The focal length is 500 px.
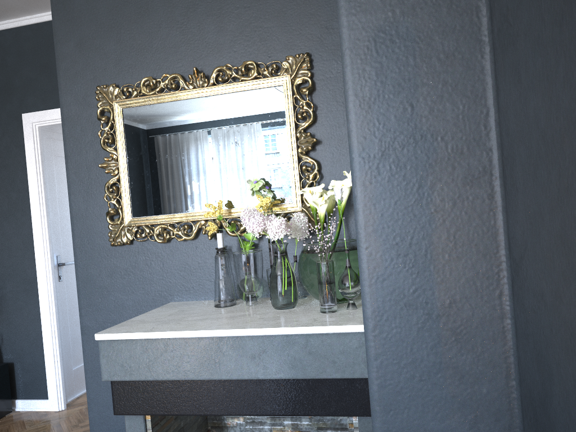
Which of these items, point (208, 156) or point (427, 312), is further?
point (208, 156)

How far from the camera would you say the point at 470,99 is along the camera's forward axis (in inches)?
39.6

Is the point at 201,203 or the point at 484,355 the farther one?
the point at 201,203

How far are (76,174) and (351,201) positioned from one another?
136 cm

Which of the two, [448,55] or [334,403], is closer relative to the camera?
[448,55]

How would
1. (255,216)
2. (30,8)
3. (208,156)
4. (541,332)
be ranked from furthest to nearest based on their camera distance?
(30,8), (208,156), (255,216), (541,332)

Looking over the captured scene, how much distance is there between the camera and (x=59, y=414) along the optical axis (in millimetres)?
3717

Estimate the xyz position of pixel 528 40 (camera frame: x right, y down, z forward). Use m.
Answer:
(0.35, -0.27, 0.73)

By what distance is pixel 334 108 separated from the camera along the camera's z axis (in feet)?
7.10

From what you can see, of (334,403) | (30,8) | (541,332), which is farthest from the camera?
(30,8)

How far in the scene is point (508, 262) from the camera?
100cm

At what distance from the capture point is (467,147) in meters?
1.01

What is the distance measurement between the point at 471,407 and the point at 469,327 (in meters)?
0.17

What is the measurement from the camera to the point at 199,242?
2.32 m

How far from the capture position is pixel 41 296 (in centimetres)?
380

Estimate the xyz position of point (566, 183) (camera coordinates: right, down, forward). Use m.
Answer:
(0.35, -0.05, 0.62)

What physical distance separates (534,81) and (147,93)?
1932 millimetres

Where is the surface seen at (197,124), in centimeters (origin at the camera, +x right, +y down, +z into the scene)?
(-41, -46, 228)

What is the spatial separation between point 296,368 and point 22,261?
3.08 metres

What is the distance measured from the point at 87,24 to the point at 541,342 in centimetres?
241

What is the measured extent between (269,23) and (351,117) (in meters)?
1.35

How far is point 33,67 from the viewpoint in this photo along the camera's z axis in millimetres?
3790

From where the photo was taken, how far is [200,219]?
89.7 inches
